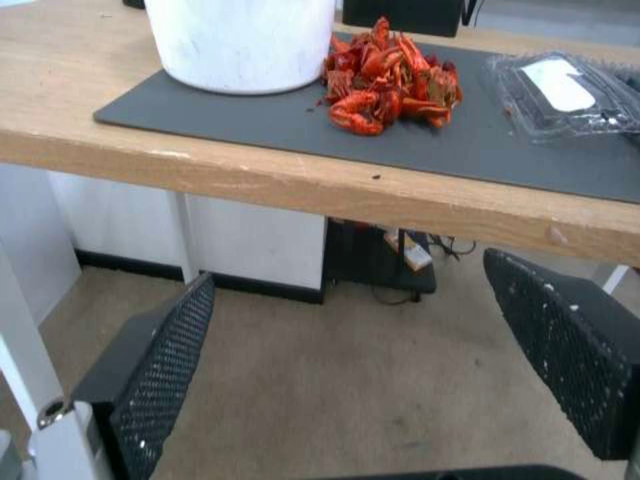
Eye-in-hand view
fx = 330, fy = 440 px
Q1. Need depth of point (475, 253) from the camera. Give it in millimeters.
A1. 1506 mm.

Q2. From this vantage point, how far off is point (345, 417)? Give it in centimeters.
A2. 91.9 cm.

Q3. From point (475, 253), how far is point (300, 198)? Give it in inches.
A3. 58.0 in.

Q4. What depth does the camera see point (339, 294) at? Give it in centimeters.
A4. 124.6 cm.

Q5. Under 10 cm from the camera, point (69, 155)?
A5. Nope.

